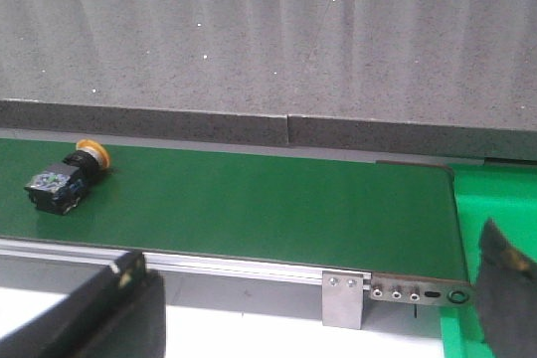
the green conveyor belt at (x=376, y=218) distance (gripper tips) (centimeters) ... 33.4
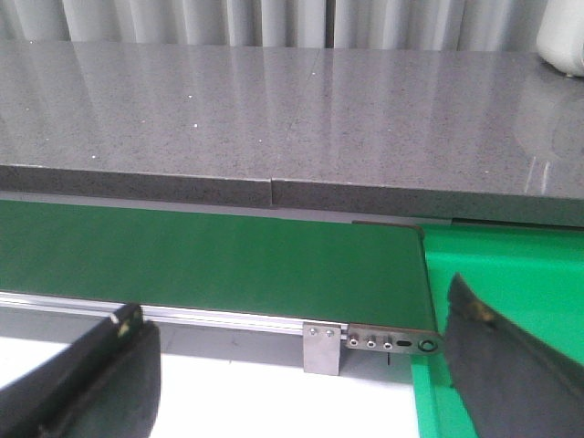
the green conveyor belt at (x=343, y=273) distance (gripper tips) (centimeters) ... 33.4
